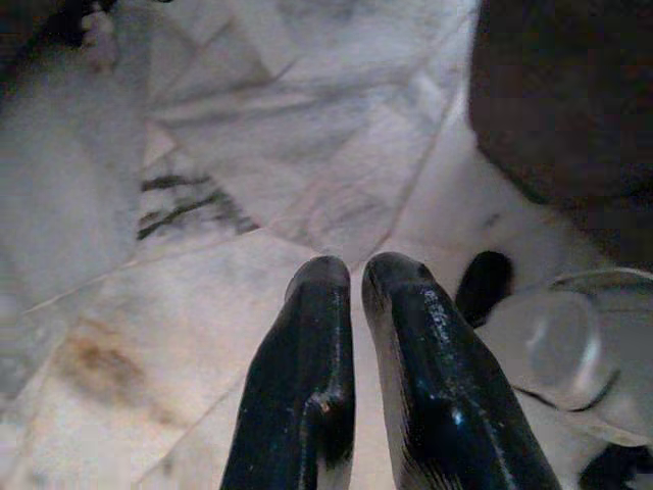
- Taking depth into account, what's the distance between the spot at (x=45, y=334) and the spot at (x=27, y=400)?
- Just about 11.7 cm.
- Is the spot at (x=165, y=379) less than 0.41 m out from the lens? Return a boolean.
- False
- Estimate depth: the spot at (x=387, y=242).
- Estimated at 65.6 cm.
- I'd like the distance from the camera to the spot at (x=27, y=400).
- 71.7 cm from the camera.
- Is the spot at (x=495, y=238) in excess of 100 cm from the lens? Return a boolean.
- False
